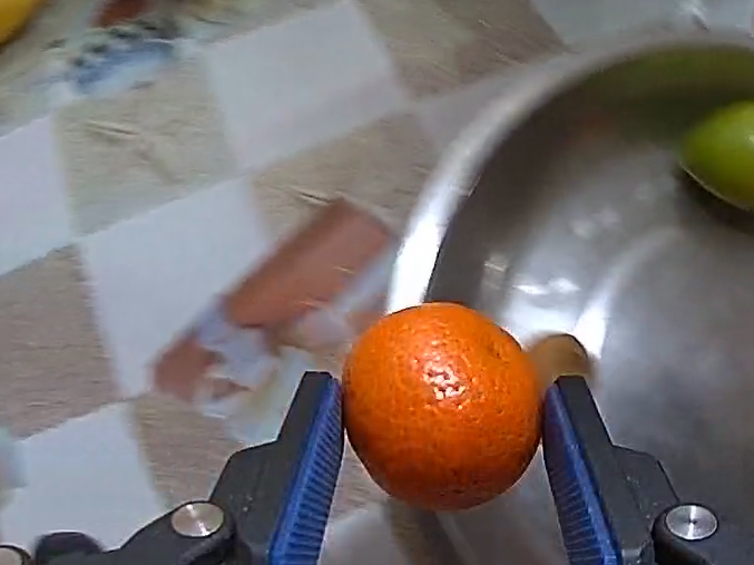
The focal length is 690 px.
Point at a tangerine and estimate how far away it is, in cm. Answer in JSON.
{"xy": [441, 405], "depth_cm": 10.6}
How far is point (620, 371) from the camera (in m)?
0.215
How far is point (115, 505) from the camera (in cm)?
19.3
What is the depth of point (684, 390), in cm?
21.3
